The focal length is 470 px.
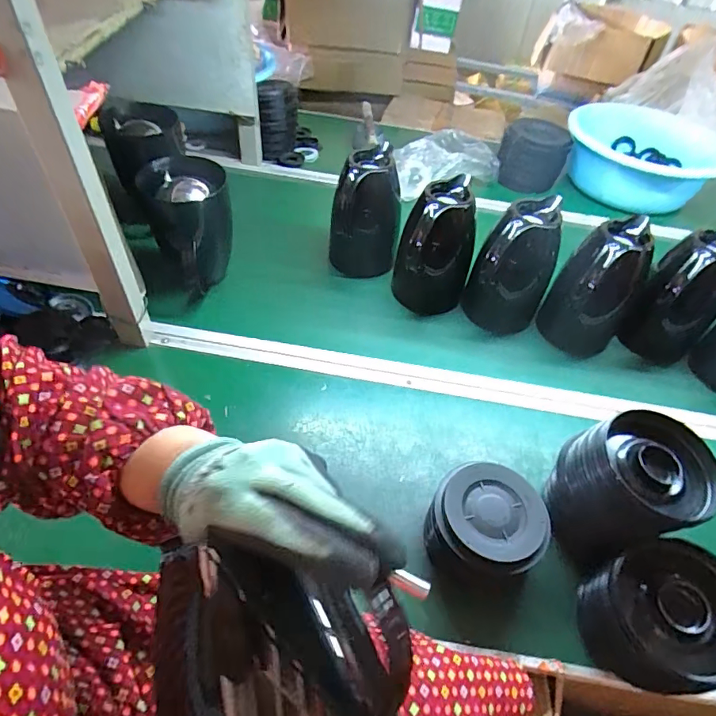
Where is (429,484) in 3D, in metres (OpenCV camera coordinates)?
(0.093, 0.163, 0.607)

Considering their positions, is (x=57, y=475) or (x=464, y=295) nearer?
(x=57, y=475)

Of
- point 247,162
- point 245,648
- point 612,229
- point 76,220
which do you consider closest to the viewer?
point 245,648

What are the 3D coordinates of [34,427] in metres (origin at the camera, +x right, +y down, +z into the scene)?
(-0.222, 0.047, 0.327)

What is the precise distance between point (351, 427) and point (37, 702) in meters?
0.449

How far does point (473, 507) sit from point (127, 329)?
21.29 inches

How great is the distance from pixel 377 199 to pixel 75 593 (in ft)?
2.213

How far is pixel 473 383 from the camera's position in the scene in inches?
28.19

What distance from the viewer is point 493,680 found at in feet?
1.357

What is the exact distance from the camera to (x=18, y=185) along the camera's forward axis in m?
0.558

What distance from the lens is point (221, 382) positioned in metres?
0.702

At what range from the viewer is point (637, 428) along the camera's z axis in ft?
1.647

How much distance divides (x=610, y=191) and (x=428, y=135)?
46.6 centimetres

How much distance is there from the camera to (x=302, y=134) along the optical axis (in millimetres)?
1132

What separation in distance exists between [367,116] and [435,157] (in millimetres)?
258

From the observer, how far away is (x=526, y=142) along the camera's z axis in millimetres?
1078

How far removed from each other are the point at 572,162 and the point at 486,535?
961 millimetres

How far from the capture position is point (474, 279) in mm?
792

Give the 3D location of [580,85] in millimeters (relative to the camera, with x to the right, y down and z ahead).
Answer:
(1127, -1379, 2319)

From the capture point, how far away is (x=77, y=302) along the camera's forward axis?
0.727 meters

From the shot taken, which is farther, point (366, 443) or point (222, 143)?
point (222, 143)

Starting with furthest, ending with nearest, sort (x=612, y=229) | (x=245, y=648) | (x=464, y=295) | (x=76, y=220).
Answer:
1. (x=464, y=295)
2. (x=612, y=229)
3. (x=76, y=220)
4. (x=245, y=648)

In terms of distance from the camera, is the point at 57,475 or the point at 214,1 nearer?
the point at 57,475
